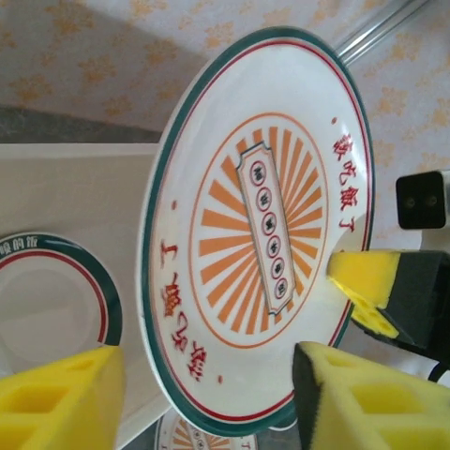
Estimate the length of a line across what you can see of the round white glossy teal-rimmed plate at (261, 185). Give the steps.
Actual span ≈ 16.8 cm
Edges: (204, 431), (304, 32)
Apparent span = √((304 − 204)² + (431 − 32)²) = 411 px
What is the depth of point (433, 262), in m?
0.213
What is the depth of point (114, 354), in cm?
8.6
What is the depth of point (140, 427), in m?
0.252
